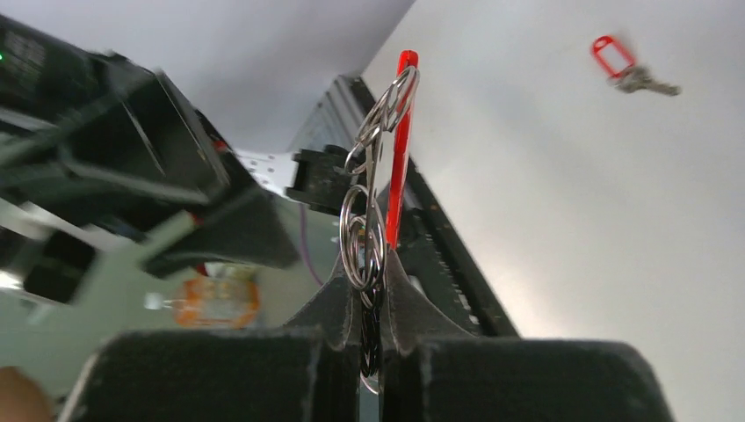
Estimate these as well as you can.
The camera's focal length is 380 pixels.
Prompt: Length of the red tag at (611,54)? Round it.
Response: Maybe 4 centimetres.

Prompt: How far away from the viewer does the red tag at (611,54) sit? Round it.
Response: The red tag at (611,54) sits about 37 centimetres away.

